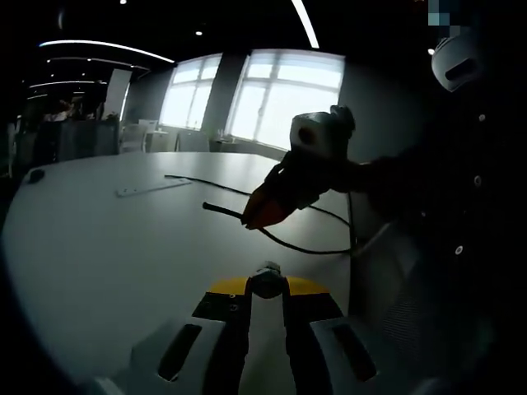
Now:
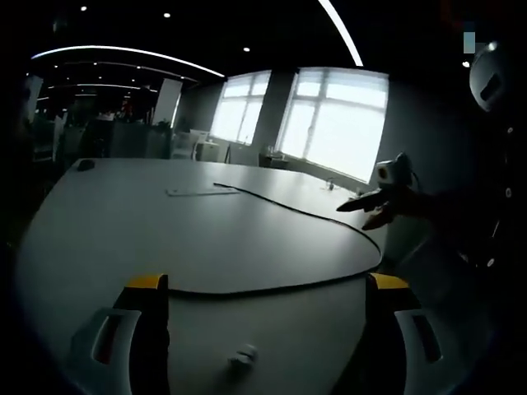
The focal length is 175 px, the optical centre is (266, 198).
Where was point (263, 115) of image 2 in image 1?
[212, 99]
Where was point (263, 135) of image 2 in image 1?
[213, 119]
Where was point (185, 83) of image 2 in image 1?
[135, 72]
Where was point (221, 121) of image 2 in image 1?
[169, 108]
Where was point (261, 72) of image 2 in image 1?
[212, 55]
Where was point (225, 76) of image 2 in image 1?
[175, 62]
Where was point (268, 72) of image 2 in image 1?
[219, 55]
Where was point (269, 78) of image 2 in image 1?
[220, 61]
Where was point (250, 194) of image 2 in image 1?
[203, 182]
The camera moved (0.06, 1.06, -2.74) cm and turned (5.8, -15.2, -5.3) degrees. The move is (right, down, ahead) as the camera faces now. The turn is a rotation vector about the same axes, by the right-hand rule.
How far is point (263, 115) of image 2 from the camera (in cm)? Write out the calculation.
In image 1: (212, 99)
Lens distortion: too large to triangulate
Depth by eye ≈ 331.4 cm
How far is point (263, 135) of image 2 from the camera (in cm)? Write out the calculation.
In image 1: (213, 119)
Lens distortion: too large to triangulate
Depth by eye ≈ 333.6 cm
